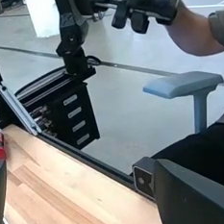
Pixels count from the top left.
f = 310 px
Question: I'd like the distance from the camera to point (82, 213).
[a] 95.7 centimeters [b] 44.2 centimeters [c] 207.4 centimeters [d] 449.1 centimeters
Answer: b

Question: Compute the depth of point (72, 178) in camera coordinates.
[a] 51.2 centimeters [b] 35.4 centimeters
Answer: a

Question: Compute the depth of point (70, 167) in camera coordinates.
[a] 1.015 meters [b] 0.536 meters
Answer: b

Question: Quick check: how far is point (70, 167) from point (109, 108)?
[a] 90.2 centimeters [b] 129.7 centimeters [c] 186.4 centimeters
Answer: c

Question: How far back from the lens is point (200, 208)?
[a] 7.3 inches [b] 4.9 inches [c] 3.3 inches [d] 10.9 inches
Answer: c

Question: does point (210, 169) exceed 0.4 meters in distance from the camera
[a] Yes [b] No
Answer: a

